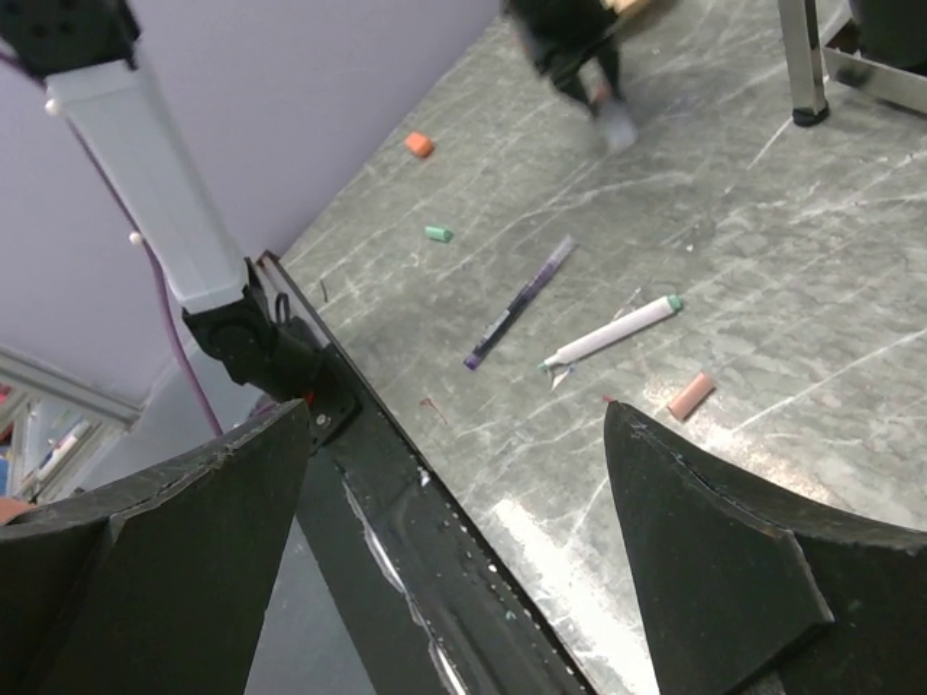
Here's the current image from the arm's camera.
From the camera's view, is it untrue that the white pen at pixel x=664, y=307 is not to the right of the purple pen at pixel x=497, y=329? yes
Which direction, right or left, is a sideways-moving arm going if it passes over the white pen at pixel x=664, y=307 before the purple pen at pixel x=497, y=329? left
